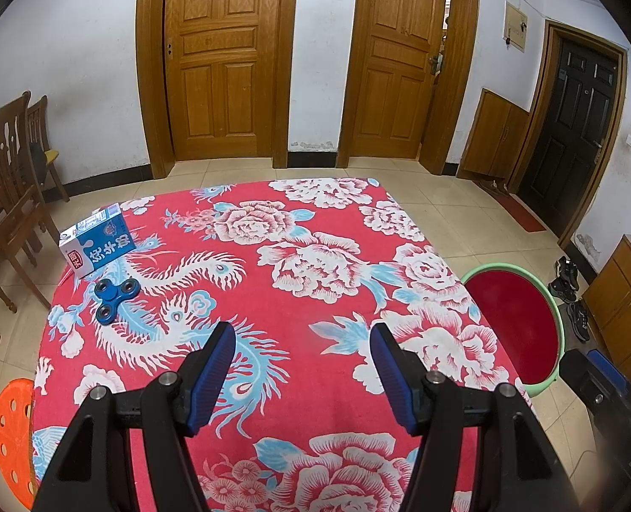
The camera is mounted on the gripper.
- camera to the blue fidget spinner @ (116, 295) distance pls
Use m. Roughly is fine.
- 0.24m
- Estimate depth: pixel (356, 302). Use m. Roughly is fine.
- 0.28m
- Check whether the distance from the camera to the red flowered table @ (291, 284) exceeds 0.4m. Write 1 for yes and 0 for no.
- 0
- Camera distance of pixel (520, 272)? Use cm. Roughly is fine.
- 37cm
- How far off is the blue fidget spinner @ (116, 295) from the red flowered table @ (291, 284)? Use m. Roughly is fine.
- 0.21m
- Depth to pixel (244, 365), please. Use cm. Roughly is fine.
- 22cm
